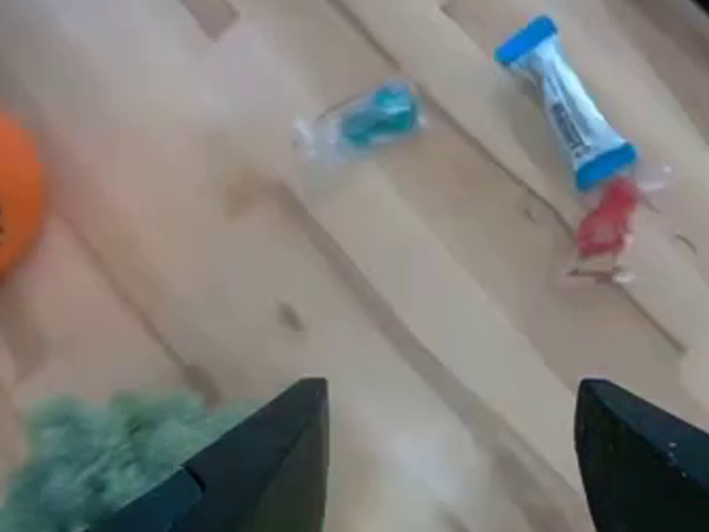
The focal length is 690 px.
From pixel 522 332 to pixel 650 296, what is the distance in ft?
0.222

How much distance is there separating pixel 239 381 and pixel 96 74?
0.218m

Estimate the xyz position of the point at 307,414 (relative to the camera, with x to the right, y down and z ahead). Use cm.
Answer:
(-0.6, 2.0, 9.1)

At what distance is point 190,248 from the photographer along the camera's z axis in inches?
16.44

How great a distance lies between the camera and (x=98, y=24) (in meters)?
0.459

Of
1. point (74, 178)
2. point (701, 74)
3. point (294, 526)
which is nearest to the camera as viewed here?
point (294, 526)

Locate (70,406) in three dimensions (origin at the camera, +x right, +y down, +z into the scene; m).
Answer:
(-0.128, 0.064, 0.319)

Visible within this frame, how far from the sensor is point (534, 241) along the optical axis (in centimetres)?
36.0

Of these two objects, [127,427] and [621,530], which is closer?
[621,530]

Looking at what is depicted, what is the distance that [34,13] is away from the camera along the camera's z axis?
47.4 centimetres

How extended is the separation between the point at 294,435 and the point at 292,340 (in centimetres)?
31.0

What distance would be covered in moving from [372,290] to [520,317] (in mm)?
82

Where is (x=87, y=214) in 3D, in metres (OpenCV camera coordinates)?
(-0.165, -0.031, 0.441)

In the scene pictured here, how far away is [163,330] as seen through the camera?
41.5 centimetres

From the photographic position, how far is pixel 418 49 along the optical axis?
0.394 metres

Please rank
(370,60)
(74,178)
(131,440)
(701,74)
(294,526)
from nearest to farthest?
(294,526) < (131,440) < (701,74) < (370,60) < (74,178)

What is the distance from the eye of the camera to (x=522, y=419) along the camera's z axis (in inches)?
13.76

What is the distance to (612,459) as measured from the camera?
88 mm

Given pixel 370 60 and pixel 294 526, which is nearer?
pixel 294 526

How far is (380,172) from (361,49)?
7.4cm

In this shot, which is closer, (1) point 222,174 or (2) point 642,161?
(2) point 642,161

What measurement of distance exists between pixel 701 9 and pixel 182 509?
0.381 metres

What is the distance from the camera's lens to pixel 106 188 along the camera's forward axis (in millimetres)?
440
